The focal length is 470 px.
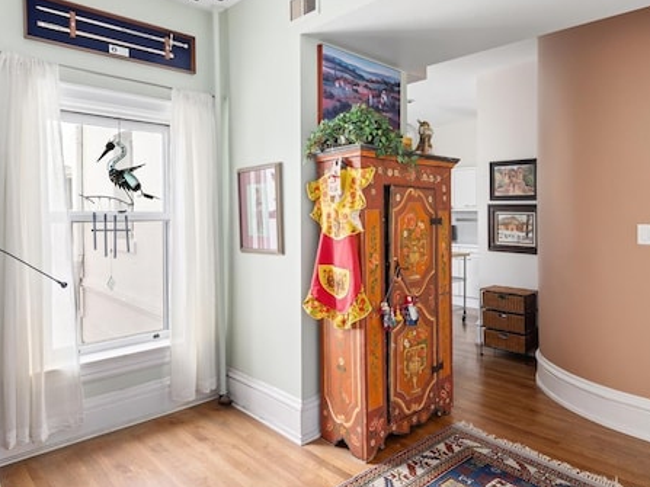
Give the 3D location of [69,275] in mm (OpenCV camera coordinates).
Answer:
(-1536, 195, 2886)

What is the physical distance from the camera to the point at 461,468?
8.20ft

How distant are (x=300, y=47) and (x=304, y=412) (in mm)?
2248

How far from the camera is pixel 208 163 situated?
3.44m

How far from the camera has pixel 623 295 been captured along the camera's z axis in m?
2.97

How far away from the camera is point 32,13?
2.80 m

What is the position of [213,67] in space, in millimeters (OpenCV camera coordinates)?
(-826, -1304, 3551)

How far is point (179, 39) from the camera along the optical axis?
339cm

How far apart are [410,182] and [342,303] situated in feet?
2.80

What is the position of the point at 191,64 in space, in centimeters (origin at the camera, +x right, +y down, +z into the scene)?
(-96, -128, 344)

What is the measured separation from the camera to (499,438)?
9.30ft

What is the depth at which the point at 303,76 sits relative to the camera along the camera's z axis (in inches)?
114

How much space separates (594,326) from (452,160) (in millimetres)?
1512

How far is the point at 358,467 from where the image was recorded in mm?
2582

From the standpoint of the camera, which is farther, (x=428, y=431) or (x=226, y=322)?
(x=226, y=322)

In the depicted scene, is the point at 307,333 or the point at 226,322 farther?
the point at 226,322

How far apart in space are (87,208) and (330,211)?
66.2 inches

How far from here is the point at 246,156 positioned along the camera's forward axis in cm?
338

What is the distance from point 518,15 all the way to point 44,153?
276cm

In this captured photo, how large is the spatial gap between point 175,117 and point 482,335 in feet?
11.5
